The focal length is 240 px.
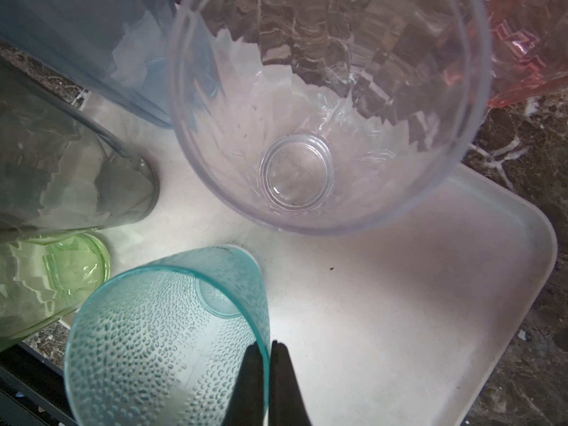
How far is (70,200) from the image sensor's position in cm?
11.3

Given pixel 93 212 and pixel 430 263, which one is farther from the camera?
pixel 430 263

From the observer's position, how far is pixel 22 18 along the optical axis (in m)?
0.078

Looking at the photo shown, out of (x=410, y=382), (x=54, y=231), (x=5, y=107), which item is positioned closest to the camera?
(x=5, y=107)

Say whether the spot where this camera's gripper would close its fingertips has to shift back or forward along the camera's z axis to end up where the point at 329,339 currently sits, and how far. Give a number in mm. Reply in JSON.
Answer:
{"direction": "forward", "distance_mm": 105}

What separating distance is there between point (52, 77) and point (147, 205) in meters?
0.158

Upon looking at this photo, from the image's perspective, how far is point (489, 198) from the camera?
0.655ft

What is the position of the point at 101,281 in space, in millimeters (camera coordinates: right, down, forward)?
(-157, 55, 191)

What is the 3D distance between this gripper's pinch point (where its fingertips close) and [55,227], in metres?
0.123

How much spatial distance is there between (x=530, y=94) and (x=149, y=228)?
12.73 inches

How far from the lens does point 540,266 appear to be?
0.631ft

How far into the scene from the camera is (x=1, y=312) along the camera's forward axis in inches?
4.50

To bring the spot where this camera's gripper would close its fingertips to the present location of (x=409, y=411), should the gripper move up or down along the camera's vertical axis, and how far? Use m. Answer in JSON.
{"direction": "down", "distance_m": 0.094}

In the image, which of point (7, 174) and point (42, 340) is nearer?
point (7, 174)

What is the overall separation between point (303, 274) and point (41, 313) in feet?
0.594

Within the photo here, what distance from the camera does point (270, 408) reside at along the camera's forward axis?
6.3 cm

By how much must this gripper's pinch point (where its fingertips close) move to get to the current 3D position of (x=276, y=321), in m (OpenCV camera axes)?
(0.003, 0.031, 0.105)

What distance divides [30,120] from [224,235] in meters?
0.135

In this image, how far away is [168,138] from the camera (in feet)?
0.674

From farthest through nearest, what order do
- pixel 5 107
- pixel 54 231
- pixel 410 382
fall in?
pixel 410 382 → pixel 54 231 → pixel 5 107

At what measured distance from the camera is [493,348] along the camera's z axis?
19.4 centimetres

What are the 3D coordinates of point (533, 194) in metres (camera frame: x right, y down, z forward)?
(0.194, -0.013, 0.207)

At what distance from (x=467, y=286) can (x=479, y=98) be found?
7.18 inches

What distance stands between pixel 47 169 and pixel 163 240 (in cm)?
11.4

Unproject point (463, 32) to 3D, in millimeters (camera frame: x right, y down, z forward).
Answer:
(46, -44, 68)

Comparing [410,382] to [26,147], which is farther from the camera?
[410,382]

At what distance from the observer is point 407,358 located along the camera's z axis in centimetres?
19.6
